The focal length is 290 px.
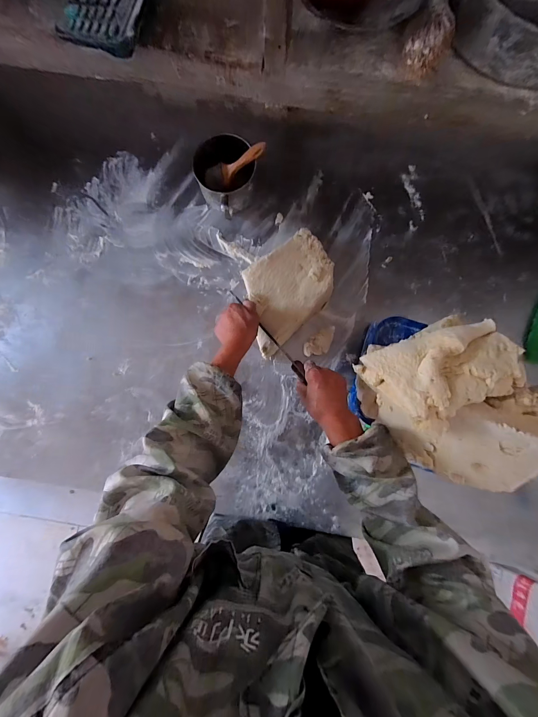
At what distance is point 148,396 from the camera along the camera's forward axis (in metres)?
0.685

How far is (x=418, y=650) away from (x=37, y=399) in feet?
2.720

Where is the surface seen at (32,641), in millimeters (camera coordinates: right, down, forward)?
(-153, 184, 185)

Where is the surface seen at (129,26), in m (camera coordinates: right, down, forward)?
(-0.190, -0.450, 0.387)

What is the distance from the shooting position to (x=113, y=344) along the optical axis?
0.703 meters

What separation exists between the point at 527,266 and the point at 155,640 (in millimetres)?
931

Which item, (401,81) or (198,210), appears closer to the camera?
(401,81)

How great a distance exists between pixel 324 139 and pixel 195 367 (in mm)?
708

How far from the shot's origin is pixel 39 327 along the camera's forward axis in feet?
2.307

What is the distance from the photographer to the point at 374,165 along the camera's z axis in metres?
0.731

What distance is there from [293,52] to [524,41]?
291 mm

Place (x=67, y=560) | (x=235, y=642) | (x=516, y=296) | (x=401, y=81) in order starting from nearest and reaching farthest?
(x=235, y=642) < (x=67, y=560) < (x=401, y=81) < (x=516, y=296)

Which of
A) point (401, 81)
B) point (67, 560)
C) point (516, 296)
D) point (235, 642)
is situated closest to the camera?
point (235, 642)

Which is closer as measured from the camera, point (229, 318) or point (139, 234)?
point (229, 318)

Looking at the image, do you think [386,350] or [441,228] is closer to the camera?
[386,350]

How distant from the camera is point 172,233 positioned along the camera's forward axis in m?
0.726

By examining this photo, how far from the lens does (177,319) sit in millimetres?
700

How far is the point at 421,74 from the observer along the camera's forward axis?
0.375 metres

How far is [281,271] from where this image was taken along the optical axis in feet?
2.129

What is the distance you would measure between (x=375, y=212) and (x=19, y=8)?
28.56 inches

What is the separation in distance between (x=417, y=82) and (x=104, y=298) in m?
0.733

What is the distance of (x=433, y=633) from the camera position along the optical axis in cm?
26.9

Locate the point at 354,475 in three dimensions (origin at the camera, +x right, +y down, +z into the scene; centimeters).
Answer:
(12.2, 16.7, 40.7)
